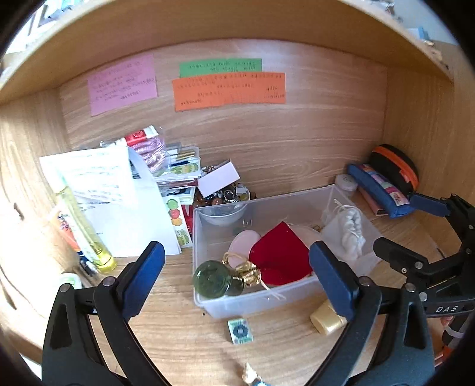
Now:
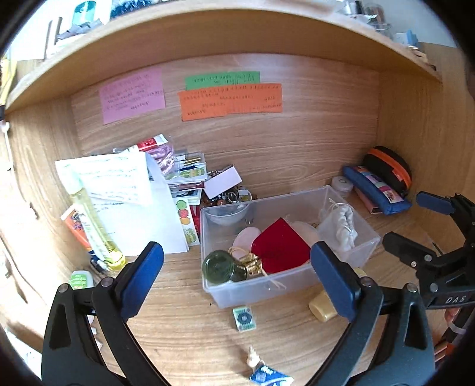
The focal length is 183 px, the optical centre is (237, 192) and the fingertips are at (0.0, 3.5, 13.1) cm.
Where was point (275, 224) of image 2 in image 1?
[276, 229]
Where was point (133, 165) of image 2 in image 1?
[115, 162]
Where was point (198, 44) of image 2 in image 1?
[193, 26]
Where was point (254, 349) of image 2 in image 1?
[250, 364]
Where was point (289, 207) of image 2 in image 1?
[290, 208]
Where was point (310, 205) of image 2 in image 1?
[313, 206]
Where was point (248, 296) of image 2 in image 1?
[244, 306]
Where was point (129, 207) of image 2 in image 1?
[116, 206]
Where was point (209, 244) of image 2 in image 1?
[203, 247]
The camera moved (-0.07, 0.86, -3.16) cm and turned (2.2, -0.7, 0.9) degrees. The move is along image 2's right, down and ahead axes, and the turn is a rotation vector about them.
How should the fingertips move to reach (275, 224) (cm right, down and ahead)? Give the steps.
Same point in image 1: (276, 229)
Lens distortion: small
With the camera's turn undone = (276, 229) rotated by (-2.2, 0.7, -0.9) degrees = (279, 236)
Disparity in y = 236 - 224 = 12 px
Pixels from centre = 236 - 192 = 44 px
Depth = (focal length * move down - pixels from centre * move ahead) / disparity = (183 * 0.86 - 44 * (-3.16)) / 12 = (157.38 - (-139.04)) / 12 = 296.42 / 12 = 24.7 cm
Right of the camera ~ 5.2 cm
Down from the camera ~ 4.5 cm
Offset = (right, down, depth) - fingertips = (5.2, 4.5, 24.7) - (0.0, 3.5, 13.1) = (5.2, 1.0, 11.6) cm
Between the fingers? no
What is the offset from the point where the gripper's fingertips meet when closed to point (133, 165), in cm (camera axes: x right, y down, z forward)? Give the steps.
Same point in image 1: (115, 162)
Lens distortion: too large to triangulate
Depth ~ 19.0 cm
Right of the camera ~ -12.3 cm
Down from the camera ~ -3.2 cm
Offset = (right, down, depth) - fingertips = (-12.3, -3.2, 19.0) - (0.0, 3.5, 13.1) = (-12.3, -6.7, 5.9) cm
Between the fingers? no
